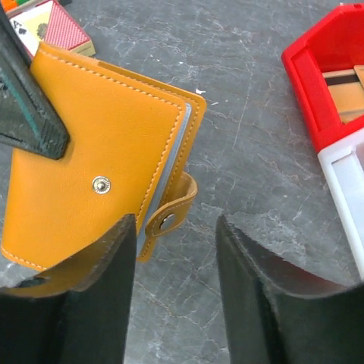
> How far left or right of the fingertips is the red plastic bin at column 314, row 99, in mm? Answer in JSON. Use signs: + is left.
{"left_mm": -127}
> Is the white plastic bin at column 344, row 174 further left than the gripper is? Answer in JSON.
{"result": false}
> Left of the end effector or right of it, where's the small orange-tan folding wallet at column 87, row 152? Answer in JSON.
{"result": "left"}
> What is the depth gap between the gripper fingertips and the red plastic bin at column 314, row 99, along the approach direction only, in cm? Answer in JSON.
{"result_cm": 17.0}
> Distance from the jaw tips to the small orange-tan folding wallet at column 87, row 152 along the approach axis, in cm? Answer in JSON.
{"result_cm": 2.6}
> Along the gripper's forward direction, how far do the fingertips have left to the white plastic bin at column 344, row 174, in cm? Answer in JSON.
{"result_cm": 9.2}
